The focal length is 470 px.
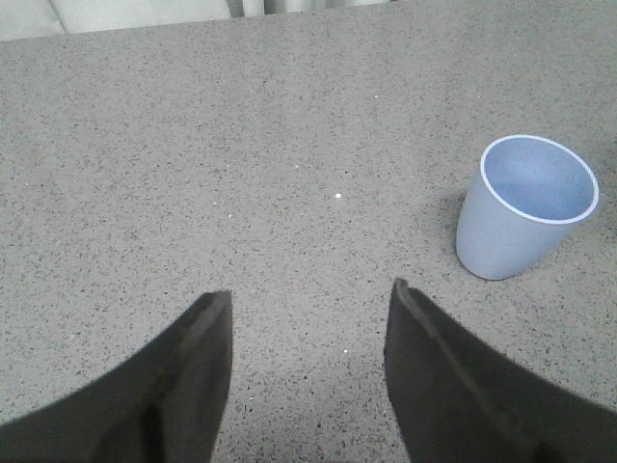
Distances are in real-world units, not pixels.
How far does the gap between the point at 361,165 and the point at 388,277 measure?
0.124 m

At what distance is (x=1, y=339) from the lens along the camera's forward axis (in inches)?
13.91

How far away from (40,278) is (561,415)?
0.406 metres

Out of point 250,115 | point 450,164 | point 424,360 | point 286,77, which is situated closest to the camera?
point 424,360

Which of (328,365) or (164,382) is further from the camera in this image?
(328,365)

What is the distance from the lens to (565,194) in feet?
1.135

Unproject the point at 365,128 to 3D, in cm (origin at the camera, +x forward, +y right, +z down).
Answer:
(49.6, 5.9, -8.5)

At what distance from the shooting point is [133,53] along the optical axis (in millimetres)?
552

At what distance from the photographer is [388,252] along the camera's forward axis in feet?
1.339

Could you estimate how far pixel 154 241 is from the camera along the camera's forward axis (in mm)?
406

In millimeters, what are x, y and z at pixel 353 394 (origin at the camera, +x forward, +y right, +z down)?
(339, 31, 131)

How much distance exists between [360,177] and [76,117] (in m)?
0.297

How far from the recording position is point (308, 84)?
1.750 ft

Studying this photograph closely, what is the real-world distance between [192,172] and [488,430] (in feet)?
1.354

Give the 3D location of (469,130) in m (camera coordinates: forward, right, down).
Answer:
(0.499, 0.169, -0.083)

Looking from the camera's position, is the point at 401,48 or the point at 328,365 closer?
the point at 328,365

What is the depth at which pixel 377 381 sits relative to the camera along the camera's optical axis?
345mm

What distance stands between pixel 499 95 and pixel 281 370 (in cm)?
38.6

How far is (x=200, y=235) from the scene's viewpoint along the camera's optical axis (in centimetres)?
41.1

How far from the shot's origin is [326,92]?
1.728 ft

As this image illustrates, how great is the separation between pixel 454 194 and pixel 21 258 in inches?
15.04

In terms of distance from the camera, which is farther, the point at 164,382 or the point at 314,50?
the point at 314,50

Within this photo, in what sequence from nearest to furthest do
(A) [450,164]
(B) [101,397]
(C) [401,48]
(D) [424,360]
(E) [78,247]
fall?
1. (B) [101,397]
2. (D) [424,360]
3. (E) [78,247]
4. (A) [450,164]
5. (C) [401,48]
